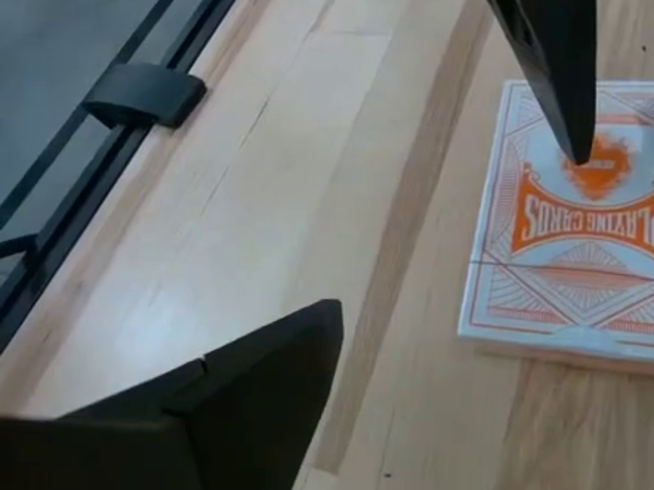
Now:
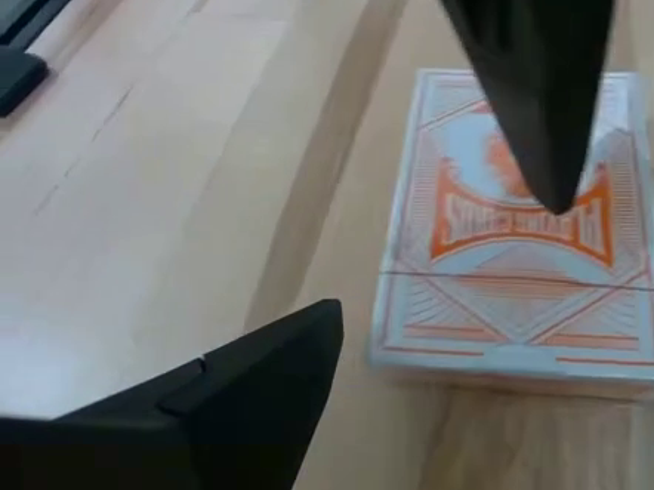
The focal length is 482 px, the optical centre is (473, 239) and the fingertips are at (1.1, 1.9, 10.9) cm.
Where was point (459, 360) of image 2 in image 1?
[532, 337]
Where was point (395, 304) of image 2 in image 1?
[481, 288]
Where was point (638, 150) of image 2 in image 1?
out of view
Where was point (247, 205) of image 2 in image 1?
[363, 200]
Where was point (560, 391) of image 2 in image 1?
[620, 368]
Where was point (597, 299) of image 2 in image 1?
out of view
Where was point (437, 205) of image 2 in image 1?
[518, 205]
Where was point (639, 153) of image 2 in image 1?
out of view
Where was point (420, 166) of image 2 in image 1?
[505, 170]
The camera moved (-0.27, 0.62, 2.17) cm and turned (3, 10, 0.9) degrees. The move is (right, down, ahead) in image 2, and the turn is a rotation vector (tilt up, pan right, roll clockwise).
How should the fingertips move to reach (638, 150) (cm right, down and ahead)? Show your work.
Same point in image 1: out of view, so can't triangulate
Depth by eye ~ 13.0 cm
Right of the camera = (x - centre x) * depth / focal length = (638 - 473) * 13.0 / 482 = 4.5 cm
Down from the camera = (y - centre y) * depth / focal length = (150 - 239) * 13.0 / 482 = -2.4 cm
Offset = (right, down, depth) - fingertips = (4.5, -2.4, 13.0) - (1.1, 1.9, 10.9) = (3.4, -4.3, 2.1) cm
Between the fingers? no
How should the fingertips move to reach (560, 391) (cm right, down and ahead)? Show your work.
Same point in image 1: (620, 368)
Lens distortion: small
With the camera's turn undone = (620, 368) rotated by (-3, -10, -0.9) degrees = (535, 389)
Parallax in x = 535 - 560 = -25 px
Pixels from centre = 535 - 473 = 62 px
Depth = (focal length * move right - pixels from centre * move ahead) / parallax = (482 * (-0.27) - 62 * 2.17) / (-25) = (-130.14 - 134.54) / (-25) = -264.68 / (-25) = 10.6 cm
Right of the camera = (x - centre x) * depth / focal length = (560 - 473) * 10.6 / 482 = 1.9 cm
Down from the camera = (y - centre y) * depth / focal length = (391 - 239) * 10.6 / 482 = 3.3 cm
Offset = (right, down, depth) - fingertips = (1.9, 3.3, 10.6) - (1.1, 1.9, 10.9) = (0.8, 1.4, -0.3) cm
Between the fingers? maybe
